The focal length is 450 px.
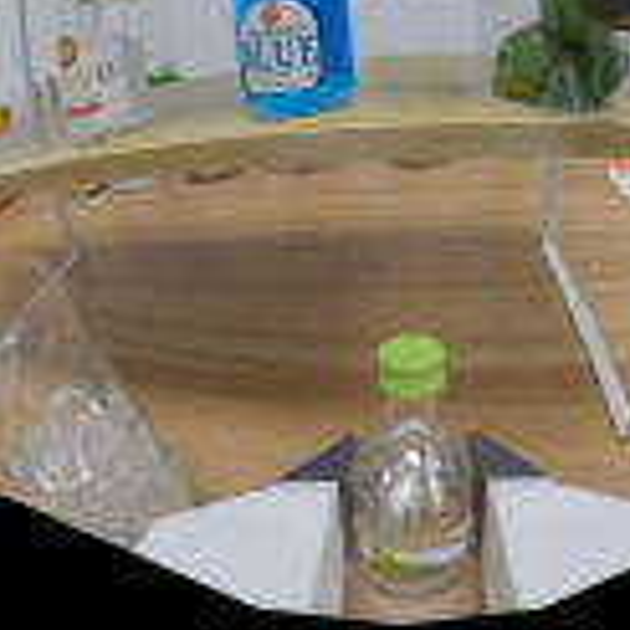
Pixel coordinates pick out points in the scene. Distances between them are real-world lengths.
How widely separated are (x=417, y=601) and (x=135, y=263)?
377 millimetres

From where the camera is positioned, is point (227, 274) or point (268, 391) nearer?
point (268, 391)

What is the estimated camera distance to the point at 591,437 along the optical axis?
19.0cm

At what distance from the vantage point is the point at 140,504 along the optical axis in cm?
13.6

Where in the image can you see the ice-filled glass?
(53, 417)

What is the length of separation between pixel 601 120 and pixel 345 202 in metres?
0.38

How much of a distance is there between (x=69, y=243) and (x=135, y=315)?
0.546ft

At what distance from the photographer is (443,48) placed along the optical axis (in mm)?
1545

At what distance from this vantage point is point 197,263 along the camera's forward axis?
1.316 ft

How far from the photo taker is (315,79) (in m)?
0.12

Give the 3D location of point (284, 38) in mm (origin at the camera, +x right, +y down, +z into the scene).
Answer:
(-12, -80, 114)

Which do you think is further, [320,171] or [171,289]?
[320,171]

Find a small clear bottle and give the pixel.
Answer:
(412,494)

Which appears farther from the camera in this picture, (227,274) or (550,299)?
(227,274)

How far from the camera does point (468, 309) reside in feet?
0.95

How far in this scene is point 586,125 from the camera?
9.9cm

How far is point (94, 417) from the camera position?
12.3 cm

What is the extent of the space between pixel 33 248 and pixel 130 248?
18.0 centimetres

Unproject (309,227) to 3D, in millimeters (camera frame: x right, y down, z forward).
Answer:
(-6, -83, 425)
